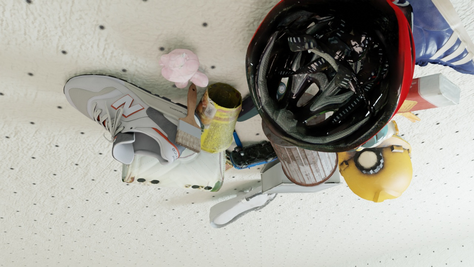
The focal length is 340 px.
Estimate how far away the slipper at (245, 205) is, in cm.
106.4
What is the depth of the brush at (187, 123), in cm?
57.7
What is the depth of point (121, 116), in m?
0.512
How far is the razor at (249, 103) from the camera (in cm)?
65.6
